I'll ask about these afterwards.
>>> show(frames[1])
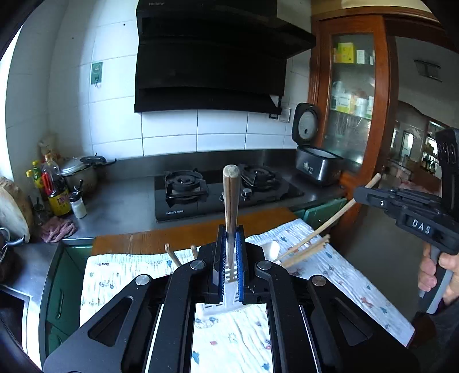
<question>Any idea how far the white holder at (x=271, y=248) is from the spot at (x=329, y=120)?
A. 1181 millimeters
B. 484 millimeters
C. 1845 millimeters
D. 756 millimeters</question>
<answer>A</answer>
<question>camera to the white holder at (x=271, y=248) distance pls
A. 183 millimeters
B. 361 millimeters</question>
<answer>B</answer>
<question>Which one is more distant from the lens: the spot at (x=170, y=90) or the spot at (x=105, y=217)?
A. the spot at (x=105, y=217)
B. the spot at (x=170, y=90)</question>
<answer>B</answer>
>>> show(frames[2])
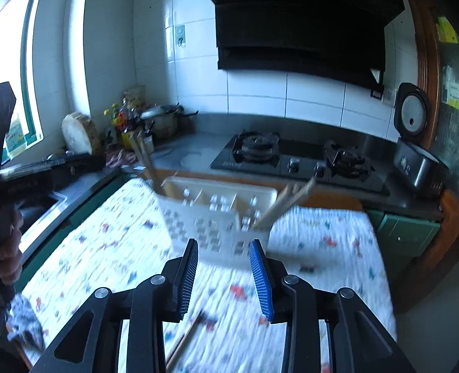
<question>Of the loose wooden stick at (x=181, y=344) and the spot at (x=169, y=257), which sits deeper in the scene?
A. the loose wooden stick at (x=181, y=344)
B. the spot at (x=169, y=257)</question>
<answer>B</answer>
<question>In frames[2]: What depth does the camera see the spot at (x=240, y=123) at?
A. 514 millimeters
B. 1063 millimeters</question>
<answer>B</answer>
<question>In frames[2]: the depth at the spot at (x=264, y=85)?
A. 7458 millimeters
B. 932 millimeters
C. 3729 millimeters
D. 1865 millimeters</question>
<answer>B</answer>
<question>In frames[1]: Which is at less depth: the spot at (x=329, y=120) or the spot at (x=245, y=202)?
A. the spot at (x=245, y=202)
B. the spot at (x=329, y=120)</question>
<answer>A</answer>
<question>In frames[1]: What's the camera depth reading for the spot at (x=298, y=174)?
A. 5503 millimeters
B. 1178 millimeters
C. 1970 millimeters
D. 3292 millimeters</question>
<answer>B</answer>
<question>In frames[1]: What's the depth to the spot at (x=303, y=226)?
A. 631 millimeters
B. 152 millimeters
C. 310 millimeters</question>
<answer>A</answer>
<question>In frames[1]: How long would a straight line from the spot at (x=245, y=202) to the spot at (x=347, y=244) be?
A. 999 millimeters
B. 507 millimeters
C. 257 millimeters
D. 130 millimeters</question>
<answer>A</answer>
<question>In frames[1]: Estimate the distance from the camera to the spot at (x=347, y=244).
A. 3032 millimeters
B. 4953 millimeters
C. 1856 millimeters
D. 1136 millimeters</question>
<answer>D</answer>
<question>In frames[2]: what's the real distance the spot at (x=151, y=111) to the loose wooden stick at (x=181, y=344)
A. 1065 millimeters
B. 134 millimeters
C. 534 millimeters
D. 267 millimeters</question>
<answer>A</answer>
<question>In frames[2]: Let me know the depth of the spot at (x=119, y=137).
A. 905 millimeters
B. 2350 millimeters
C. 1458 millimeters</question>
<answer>A</answer>
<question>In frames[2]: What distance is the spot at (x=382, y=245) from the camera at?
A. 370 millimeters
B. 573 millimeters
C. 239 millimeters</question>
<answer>B</answer>
